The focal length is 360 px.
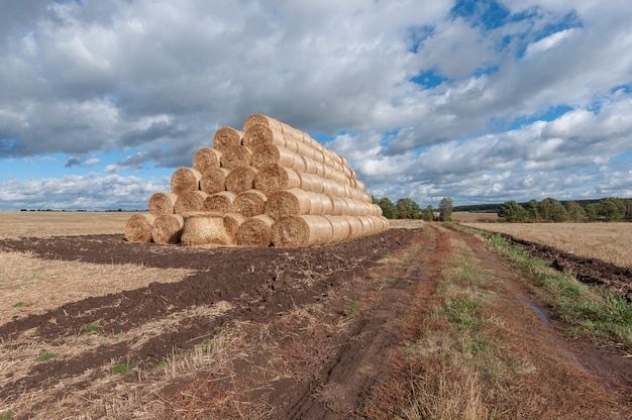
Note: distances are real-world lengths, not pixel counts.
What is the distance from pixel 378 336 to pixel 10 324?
5.16 metres

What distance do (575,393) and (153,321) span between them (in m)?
5.17

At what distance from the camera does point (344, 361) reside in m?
4.09

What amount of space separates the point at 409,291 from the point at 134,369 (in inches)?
210

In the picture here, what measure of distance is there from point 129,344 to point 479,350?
4199 mm

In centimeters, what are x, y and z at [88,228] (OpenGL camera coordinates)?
(-1713, -141, -2730)

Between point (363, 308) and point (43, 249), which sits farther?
point (43, 249)

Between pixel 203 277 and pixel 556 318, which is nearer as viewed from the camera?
pixel 556 318

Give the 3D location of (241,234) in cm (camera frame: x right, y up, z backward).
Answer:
(-293, -98, -1434)

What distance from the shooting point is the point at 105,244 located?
46.2 feet

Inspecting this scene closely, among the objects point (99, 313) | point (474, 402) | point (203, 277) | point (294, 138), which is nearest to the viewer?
point (474, 402)

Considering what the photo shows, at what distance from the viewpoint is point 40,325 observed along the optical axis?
201 inches

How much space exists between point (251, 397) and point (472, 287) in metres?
5.94

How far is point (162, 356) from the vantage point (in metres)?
4.12

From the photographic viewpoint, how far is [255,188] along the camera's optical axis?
51.1 feet

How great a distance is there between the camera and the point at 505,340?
465 centimetres

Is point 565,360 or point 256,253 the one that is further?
point 256,253

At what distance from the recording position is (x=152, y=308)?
589 cm

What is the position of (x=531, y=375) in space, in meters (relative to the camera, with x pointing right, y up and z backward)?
(2.21, -1.69, -3.72)

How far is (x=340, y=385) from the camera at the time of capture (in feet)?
11.7

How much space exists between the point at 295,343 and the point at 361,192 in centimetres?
2316

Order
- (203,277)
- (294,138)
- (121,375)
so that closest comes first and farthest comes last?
(121,375) → (203,277) → (294,138)

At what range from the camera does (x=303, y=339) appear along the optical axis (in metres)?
4.83
